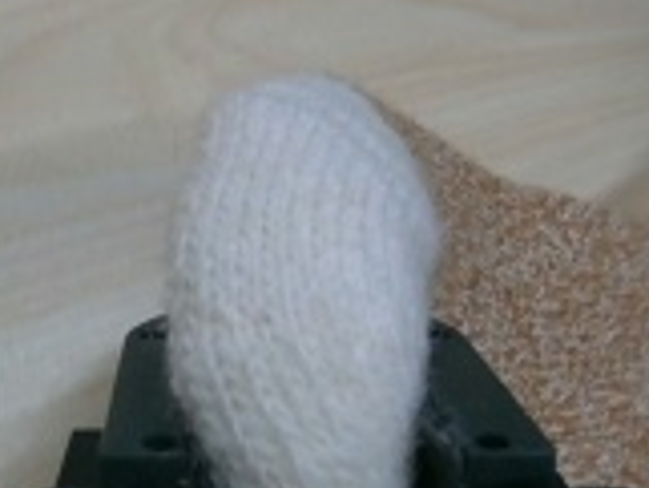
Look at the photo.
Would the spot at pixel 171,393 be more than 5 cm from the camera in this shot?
yes
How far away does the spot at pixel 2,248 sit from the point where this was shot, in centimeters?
15 cm
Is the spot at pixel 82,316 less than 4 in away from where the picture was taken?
no
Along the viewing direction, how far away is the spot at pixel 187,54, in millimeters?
194 mm
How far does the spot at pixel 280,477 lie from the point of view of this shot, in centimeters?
8 cm
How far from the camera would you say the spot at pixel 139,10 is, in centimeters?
19 cm
